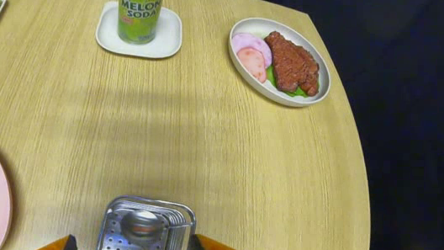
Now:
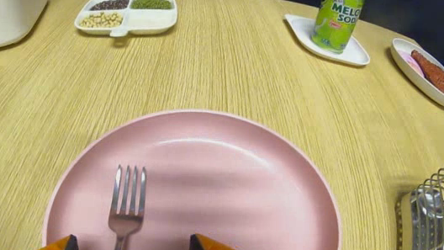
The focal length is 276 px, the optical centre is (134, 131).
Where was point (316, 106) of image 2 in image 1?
[66, 111]
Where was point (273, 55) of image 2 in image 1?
[59, 57]
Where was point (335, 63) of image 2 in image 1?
[131, 58]
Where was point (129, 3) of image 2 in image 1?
out of view
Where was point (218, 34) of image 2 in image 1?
[24, 37]
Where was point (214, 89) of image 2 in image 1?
out of view
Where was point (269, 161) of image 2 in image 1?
out of view
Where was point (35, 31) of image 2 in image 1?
out of view
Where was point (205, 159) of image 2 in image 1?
out of view
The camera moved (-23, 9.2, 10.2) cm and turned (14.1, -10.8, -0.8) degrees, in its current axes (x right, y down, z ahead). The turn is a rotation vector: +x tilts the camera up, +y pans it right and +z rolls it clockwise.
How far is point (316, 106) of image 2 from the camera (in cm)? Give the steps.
Match in image 1: (66, 111)
Lens distortion: too large to triangulate
Depth: about 26.5 cm
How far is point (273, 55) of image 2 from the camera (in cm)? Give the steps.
Match in image 1: (59, 57)
Lens distortion: too large to triangulate
Depth: about 33.8 cm
